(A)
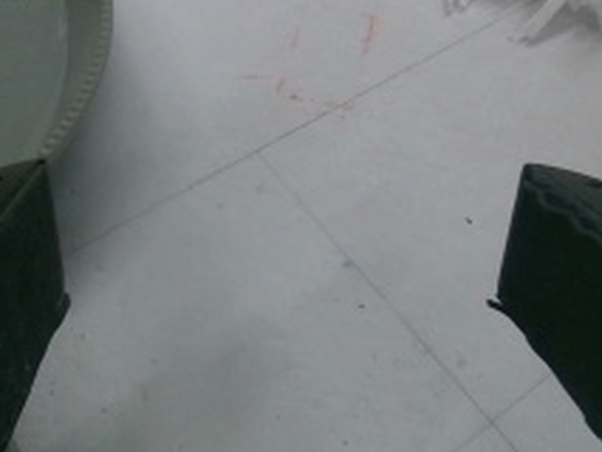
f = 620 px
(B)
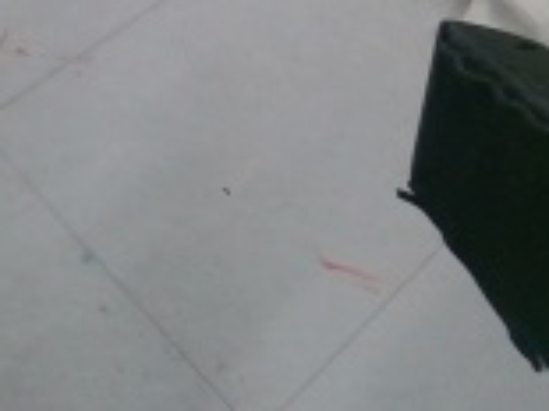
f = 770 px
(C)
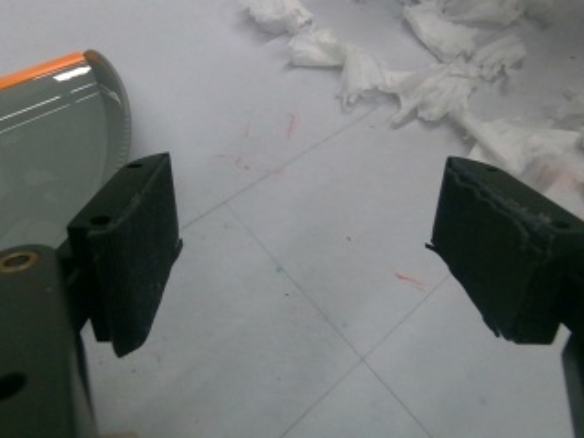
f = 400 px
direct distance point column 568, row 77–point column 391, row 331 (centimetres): 21.7
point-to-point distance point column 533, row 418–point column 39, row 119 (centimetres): 26.1
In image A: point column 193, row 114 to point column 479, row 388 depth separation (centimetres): 3.6
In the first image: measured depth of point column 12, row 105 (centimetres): 17.4
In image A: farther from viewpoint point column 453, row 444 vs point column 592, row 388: point column 453, row 444
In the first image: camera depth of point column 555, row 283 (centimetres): 9.5
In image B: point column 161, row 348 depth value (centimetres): 16.1
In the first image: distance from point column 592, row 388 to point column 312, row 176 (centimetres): 9.9
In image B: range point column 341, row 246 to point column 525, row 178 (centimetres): 8.7
